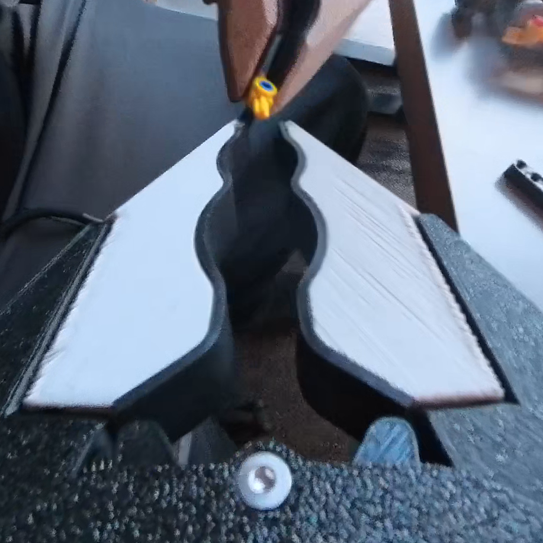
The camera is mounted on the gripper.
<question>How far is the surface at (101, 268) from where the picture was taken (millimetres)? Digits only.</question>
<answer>85</answer>
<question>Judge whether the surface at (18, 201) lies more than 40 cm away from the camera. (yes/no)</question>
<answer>no</answer>
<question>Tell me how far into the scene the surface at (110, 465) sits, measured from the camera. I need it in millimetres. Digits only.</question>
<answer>67</answer>
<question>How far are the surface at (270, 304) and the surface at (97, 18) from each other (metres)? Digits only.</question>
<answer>0.595</answer>
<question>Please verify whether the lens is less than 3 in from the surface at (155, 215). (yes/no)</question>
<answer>no</answer>
